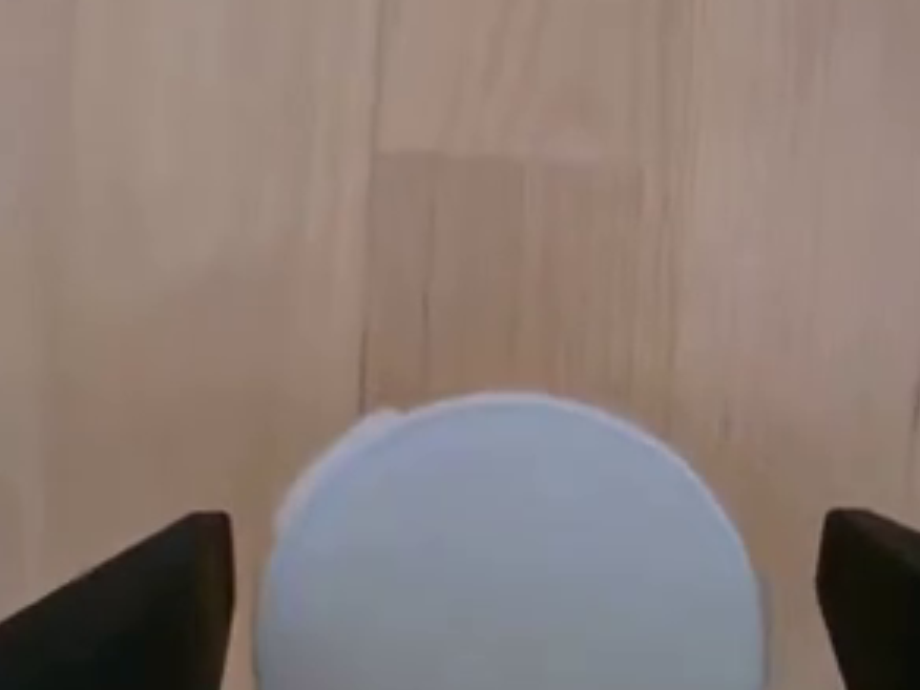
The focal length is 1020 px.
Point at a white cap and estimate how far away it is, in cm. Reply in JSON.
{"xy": [515, 597], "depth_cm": 8.6}
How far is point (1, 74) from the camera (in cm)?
15.4
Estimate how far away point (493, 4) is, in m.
0.150
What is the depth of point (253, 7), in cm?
15.2
